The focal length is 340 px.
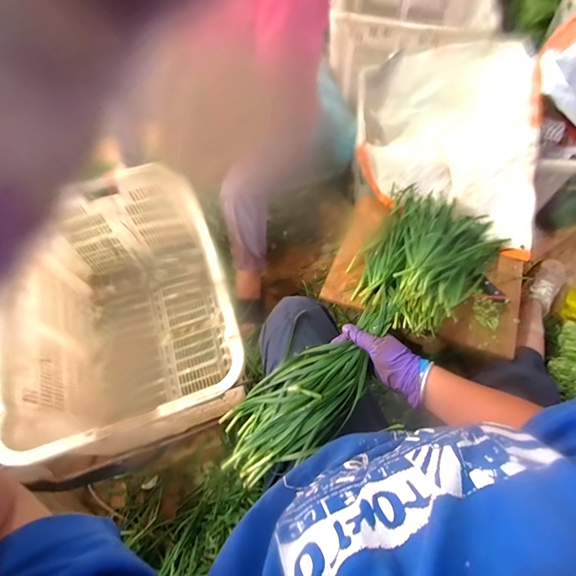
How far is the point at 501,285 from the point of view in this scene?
0.84 metres

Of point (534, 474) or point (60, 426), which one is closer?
point (534, 474)

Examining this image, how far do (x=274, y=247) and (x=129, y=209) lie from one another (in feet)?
1.84

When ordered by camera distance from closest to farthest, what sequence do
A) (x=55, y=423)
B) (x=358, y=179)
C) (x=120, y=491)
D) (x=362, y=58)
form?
(x=55, y=423) → (x=120, y=491) → (x=358, y=179) → (x=362, y=58)

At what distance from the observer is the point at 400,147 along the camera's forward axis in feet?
4.06

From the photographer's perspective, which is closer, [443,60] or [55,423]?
[55,423]

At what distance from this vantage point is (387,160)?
1.02 m

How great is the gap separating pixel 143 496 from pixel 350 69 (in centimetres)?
151.2

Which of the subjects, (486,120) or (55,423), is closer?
(55,423)

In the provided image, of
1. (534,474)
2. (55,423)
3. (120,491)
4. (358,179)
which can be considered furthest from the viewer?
(358,179)

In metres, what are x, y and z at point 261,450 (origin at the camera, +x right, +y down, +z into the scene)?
(-0.041, 0.248, 0.524)

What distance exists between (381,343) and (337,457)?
0.572 feet

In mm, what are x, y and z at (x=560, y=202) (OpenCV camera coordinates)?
(930, -293, 1167)

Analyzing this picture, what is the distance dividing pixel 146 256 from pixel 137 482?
73.6 centimetres

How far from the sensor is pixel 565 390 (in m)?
0.83

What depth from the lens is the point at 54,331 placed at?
96.0 centimetres

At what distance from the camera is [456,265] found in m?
0.80

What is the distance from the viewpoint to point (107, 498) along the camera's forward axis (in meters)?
0.90

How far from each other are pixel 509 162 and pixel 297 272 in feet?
2.46

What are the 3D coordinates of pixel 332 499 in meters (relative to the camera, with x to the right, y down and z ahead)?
(0.037, 0.174, 0.282)

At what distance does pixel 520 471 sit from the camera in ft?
0.79

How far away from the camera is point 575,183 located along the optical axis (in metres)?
1.13

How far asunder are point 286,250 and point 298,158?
0.35 m
